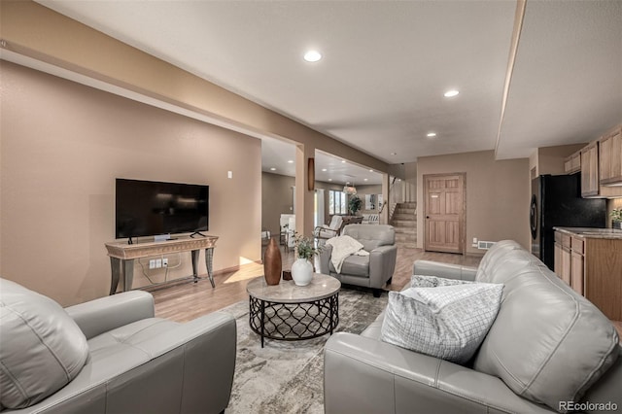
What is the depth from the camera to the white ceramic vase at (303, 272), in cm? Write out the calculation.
Edges: (302, 258), (302, 286)
Real size across the line of sight ~ 25.6 cm
Size in pixels = 286 - 258 = 28 px
Focal length ~ 280 px
Depth = focal length * real size / size in pixels = 280 * 25.6 / 28 = 256.0 cm
